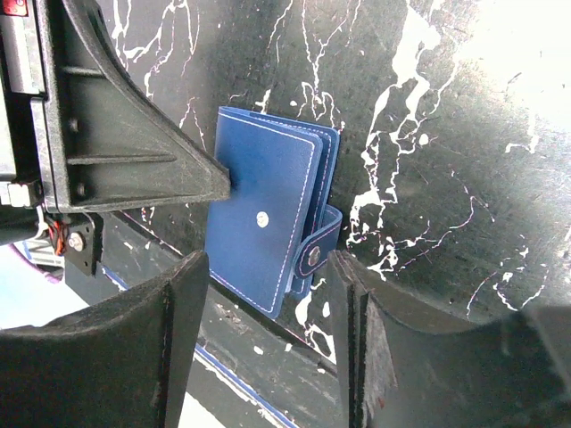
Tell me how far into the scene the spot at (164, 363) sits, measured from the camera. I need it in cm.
9.3 centimetres.
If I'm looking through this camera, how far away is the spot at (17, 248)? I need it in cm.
43.2 centimetres.
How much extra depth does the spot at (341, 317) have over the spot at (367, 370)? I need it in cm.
3.1 centimetres.
